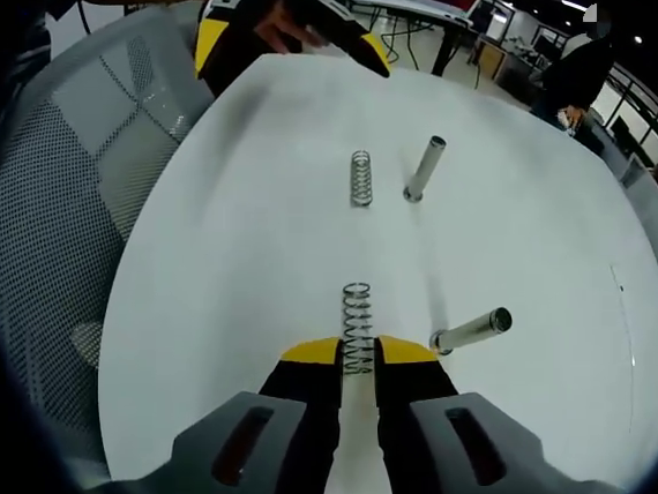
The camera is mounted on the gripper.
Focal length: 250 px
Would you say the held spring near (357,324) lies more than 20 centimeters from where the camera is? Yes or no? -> no
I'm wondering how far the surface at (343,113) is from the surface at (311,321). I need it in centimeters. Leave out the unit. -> 22.7
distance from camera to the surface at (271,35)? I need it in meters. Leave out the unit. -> 0.182
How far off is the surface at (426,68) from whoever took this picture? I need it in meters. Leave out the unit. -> 2.194
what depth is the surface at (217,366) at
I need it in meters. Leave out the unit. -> 0.114
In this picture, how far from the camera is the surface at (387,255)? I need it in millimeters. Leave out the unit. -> 158
